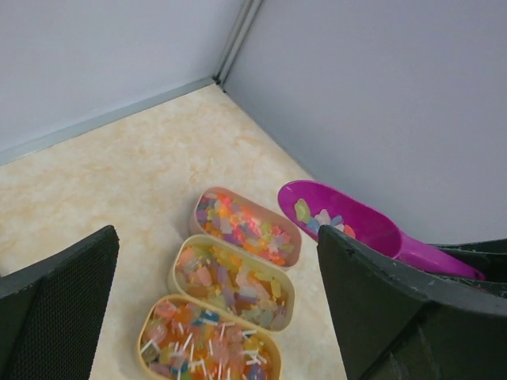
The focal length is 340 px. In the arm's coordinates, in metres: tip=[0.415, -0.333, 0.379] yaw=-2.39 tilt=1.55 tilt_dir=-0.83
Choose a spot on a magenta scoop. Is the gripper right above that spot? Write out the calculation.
Magenta scoop: at (379, 233)
Going straight down, the gripper lands: below the image
Gap right in the image ≈ 0.185 m
Gap up in the image ≈ 0.085 m
Image right, in the arm's axes = (cos(yaw), sin(yaw)) = (cos(-2.39), sin(-2.39)) = (-0.731, -0.683)
Image up, in the arm's axes = (-sin(yaw), cos(yaw)) = (0.683, -0.731)
Move = gap right × image right + gap up × image up = 0.185 × (-0.731, -0.683) + 0.085 × (0.683, -0.731) = (-0.077, -0.188) m
Target = tip + move = (0.415, -0.333) + (-0.077, -0.188) = (0.338, -0.521) m
Distance to move = √((-0.077)² + (-0.188)²) = 0.203 m
Lined up (within 0.02 m)? 0.203 ≥ 0.02, so no
